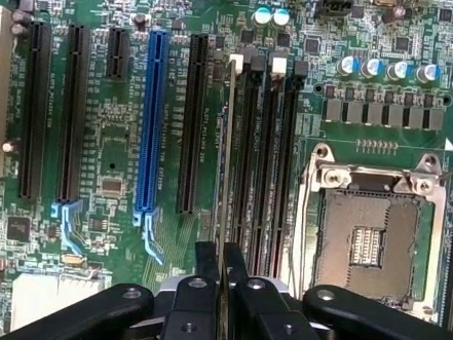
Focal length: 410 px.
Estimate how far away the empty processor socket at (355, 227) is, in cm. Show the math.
Real size ≈ 7.8 cm
Opposite edges: (295, 220), (443, 238)
Size in pixels = √((443 - 295)² + (238 - 220)²) = 149 px
Distance = focal length · real size / size in pixels = 410 · 7.8 / 149 = 21.5 cm
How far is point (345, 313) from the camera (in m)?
0.096
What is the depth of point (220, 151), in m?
0.208
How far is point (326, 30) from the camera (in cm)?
20.7
